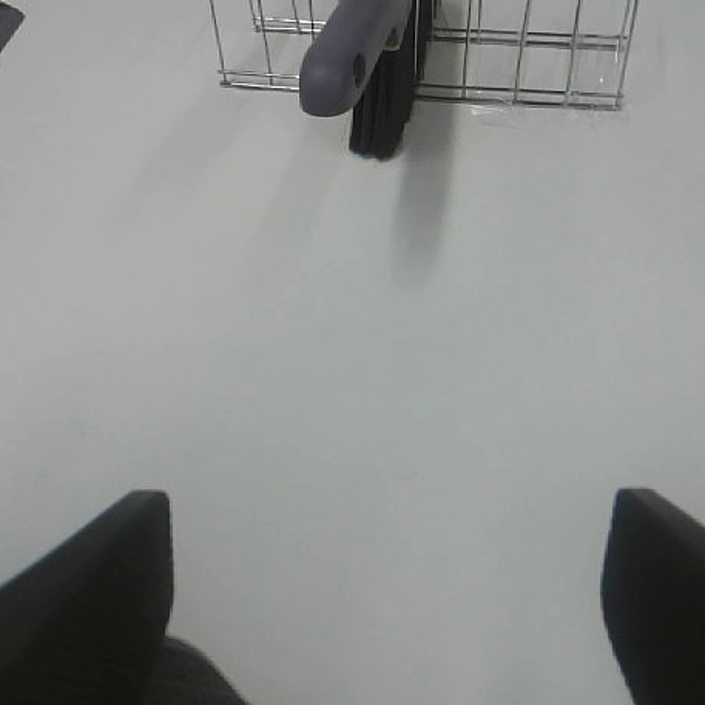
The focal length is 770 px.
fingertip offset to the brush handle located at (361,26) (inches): 0 to the left, 3 up and 12 forward
